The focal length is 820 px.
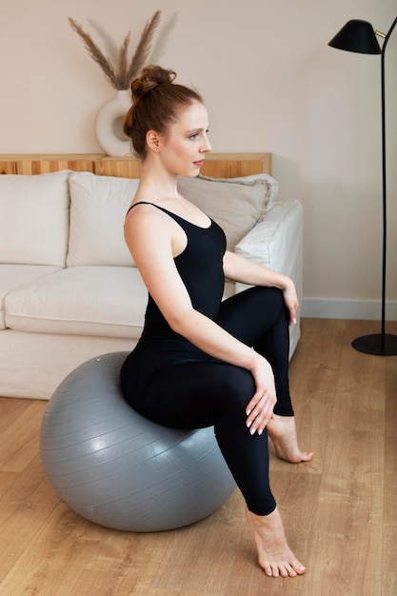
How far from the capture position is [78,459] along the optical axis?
2168mm

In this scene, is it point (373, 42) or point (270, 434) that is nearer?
point (270, 434)

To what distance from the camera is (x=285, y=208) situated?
3.56 meters

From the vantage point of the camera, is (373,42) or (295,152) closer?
(373,42)

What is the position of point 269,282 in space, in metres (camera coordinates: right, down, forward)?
(0.21, -0.05, 2.44)

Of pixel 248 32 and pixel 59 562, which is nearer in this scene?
pixel 59 562

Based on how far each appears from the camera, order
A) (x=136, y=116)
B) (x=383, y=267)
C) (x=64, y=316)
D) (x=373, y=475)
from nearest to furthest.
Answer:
(x=136, y=116), (x=373, y=475), (x=64, y=316), (x=383, y=267)

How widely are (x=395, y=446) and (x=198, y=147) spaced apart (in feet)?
4.15

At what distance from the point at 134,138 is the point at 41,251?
5.15ft

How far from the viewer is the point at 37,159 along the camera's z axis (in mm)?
4062

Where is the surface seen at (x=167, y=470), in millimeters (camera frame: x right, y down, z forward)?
(-82, 452, 2156)

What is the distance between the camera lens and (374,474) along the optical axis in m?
2.55

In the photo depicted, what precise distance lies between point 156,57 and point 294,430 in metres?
2.17

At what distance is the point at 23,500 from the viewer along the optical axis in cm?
248

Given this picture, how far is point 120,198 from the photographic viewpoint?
3.56 metres

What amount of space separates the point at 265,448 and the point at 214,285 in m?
0.48

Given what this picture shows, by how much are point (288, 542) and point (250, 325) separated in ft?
1.99

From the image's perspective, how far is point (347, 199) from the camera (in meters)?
3.96

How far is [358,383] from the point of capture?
326 cm

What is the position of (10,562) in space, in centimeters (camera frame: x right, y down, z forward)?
(-49, 69, 216)

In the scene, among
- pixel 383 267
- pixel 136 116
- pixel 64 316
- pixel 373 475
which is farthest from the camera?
pixel 383 267

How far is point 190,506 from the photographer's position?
2.21 m

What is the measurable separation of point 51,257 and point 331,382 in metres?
1.33
